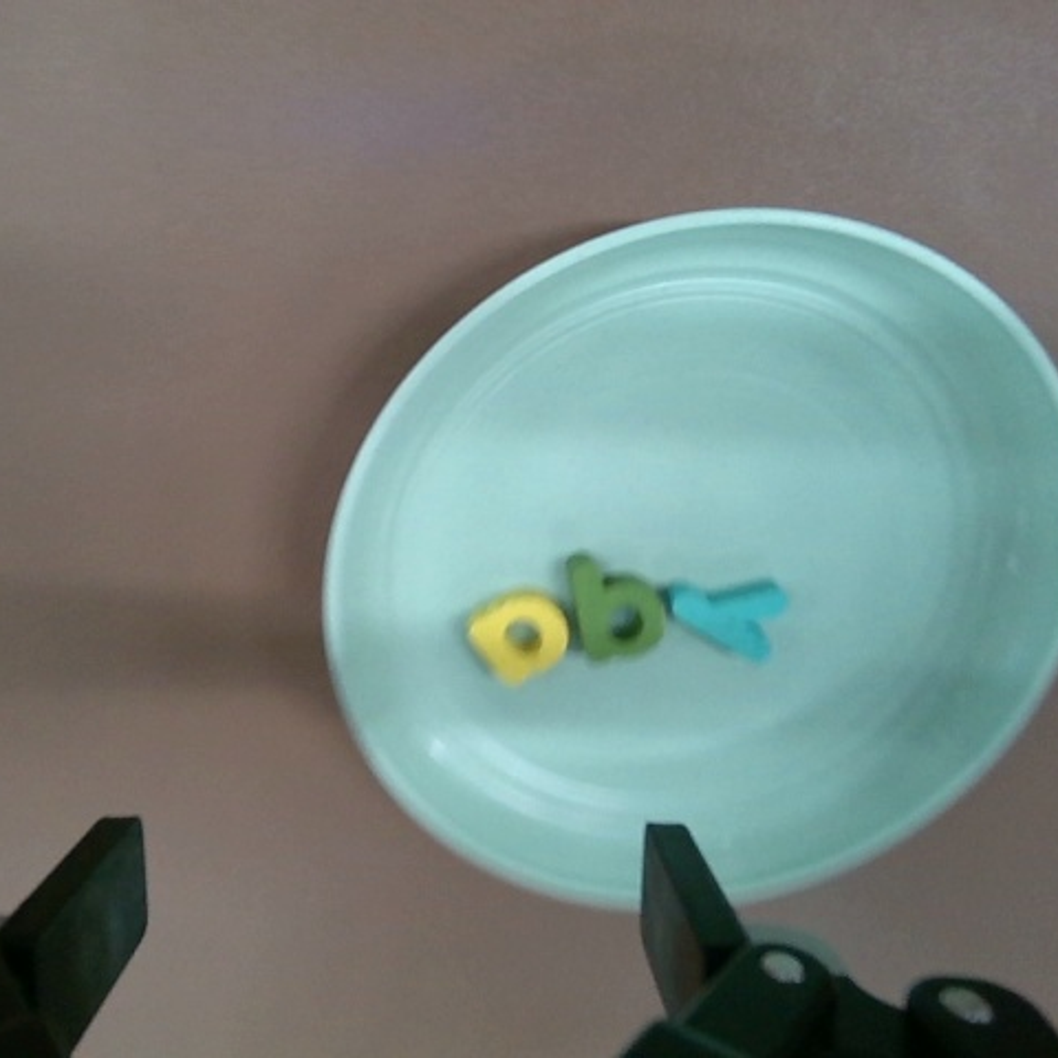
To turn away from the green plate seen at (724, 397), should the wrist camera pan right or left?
left
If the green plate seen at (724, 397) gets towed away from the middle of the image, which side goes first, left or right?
right
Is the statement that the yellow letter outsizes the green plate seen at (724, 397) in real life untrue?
yes
